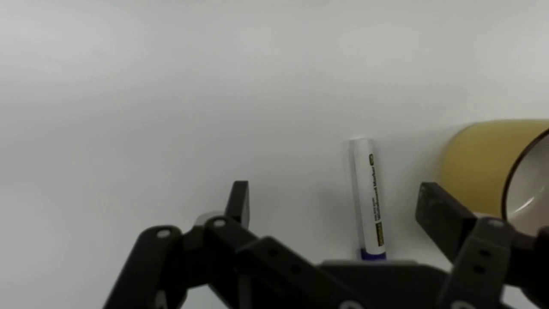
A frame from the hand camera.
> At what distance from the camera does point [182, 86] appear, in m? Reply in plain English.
From where the picture was taken, point [182, 86] is about 0.251 m away.
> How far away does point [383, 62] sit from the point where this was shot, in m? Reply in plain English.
The distance from the camera to point [383, 62] is 0.247 m.
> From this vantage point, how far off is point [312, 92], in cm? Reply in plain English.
The depth of point [312, 92] is 25.1 cm.
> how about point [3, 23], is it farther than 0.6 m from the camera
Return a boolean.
false
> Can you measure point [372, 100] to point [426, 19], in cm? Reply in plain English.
From point [372, 100] to point [426, 19] it is 7.2 cm.
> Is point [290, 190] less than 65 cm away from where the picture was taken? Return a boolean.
true
